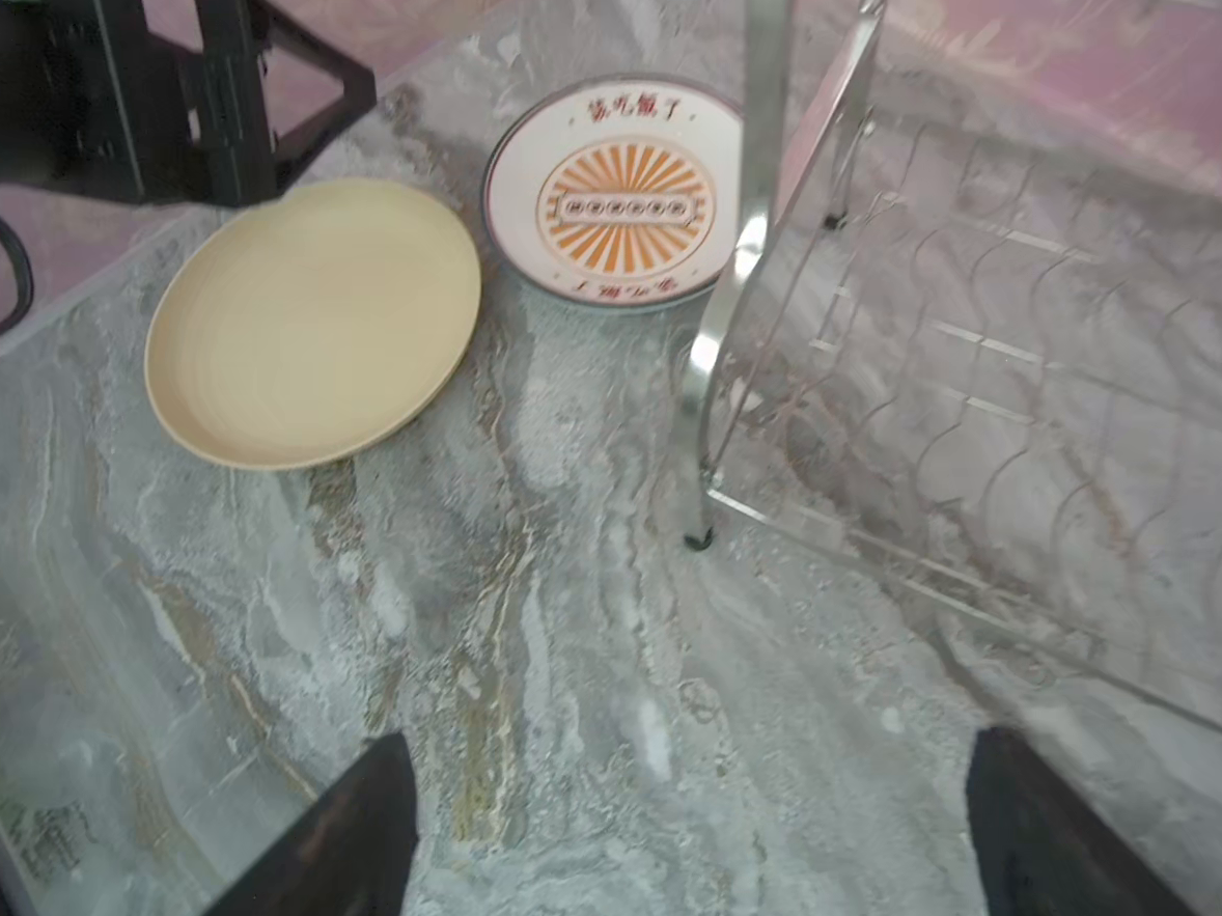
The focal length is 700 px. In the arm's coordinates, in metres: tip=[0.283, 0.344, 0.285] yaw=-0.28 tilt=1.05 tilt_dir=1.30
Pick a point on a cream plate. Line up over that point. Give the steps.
Cream plate: at (313, 320)
Where the gripper would land: (697, 844)
Error right in the image ≈ -0.247 m
Error up in the image ≈ 0.265 m
Image right, in the arm's axes = (cos(yaw), sin(yaw)) = (cos(-0.28), sin(-0.28)) = (0.961, -0.276)
Image up, in the arm's axes = (-sin(yaw), cos(yaw)) = (0.276, 0.961)
Move = error right · image right + error up · image up = -0.247 · (0.961, -0.276) + 0.265 · (0.276, 0.961) = (-0.164, 0.323) m
Goal = tip + move = (0.283, 0.344) + (-0.164, 0.323) = (0.119, 0.667) m
Distance to move = √((-0.164)² + 0.323²) = 0.362 m
Already lined up (within 0.02 m)? 0.362 ≥ 0.02, so no
